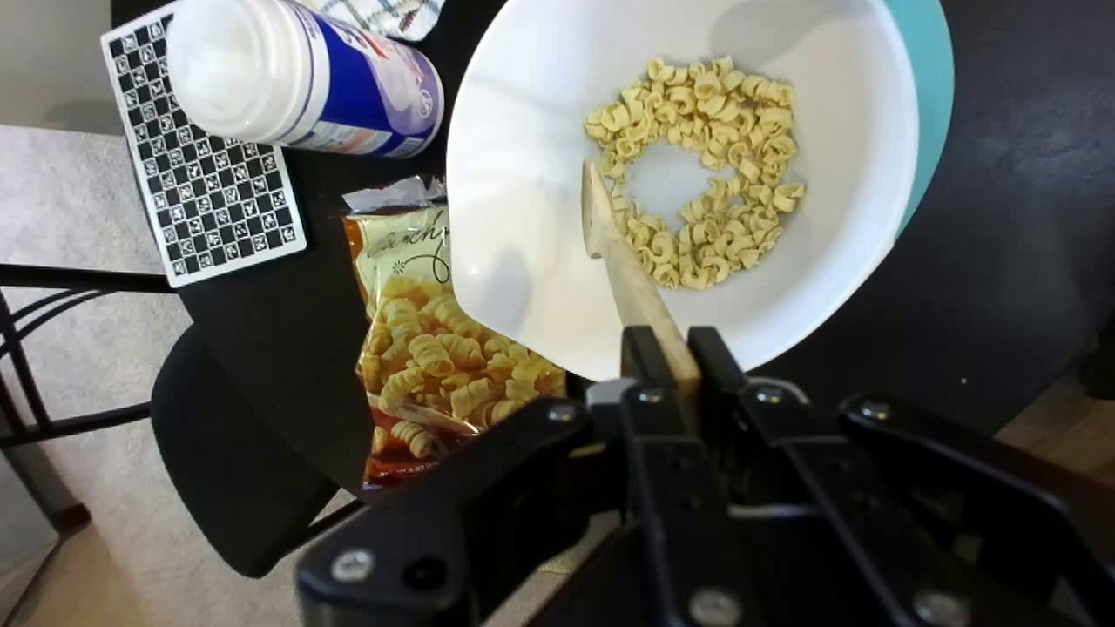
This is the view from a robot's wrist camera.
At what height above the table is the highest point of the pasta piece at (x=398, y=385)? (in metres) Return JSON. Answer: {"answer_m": 0.086}
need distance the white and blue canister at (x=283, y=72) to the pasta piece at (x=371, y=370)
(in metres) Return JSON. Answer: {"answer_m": 0.260}
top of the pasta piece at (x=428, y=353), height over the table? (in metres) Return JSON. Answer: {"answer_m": 0.072}
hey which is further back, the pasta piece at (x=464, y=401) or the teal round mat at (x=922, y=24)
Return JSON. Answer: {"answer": "pasta piece"}
